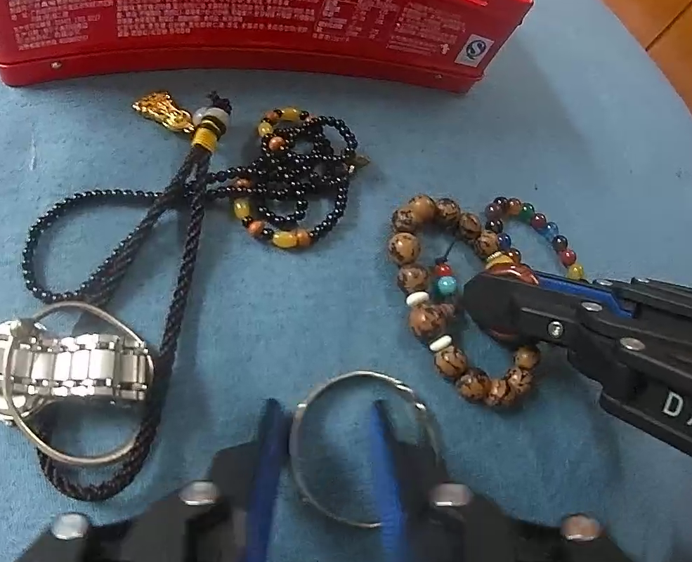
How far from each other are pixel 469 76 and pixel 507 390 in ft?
0.476

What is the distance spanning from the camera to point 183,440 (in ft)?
0.322

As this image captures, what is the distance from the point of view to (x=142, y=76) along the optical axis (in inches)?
5.48

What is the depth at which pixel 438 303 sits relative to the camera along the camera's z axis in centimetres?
14.2

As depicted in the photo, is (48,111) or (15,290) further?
(48,111)

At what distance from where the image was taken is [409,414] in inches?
4.83

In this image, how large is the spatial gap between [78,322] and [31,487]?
0.046m

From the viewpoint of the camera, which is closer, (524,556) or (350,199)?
(524,556)

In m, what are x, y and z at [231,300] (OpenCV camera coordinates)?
(-0.032, 0.005, 0.118)

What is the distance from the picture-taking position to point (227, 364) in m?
0.110

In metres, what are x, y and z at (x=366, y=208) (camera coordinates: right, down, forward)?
(0.007, -0.025, 0.147)

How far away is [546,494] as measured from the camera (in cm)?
12.8

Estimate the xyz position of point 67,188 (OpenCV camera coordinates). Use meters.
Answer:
(-0.085, -0.030, 0.112)

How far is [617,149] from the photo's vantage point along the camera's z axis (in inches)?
9.93

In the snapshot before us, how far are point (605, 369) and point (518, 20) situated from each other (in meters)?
0.150

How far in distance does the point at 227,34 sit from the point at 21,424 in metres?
0.143

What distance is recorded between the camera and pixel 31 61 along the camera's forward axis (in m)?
0.112

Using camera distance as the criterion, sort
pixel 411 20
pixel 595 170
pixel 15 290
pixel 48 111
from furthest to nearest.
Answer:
pixel 595 170 > pixel 411 20 > pixel 48 111 > pixel 15 290

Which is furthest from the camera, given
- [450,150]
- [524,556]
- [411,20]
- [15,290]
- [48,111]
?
[450,150]

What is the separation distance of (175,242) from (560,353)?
0.470 feet

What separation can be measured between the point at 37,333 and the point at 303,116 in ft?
0.379

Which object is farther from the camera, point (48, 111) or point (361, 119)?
point (361, 119)

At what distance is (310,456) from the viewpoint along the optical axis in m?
0.109
